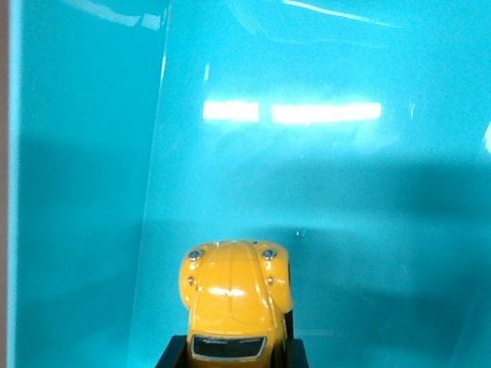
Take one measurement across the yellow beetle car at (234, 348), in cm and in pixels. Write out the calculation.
Physical size ≈ 4.0 cm
Endpoints: (188, 352), (284, 345)
Size in the image = sqrt((284 - 188)^2 + (352 - 345)^2) = 96 px
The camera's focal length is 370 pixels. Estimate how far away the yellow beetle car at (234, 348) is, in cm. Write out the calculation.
Distance = focal length * physical size / size in the image = 370 * 4.0 / 96 = 15.4 cm
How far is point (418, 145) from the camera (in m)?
0.214
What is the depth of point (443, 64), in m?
0.203
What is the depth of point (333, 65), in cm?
21.7
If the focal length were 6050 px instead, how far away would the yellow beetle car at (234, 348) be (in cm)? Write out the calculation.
Distance = focal length * physical size / size in the image = 6050 * 4.0 / 96 = 252.1 cm
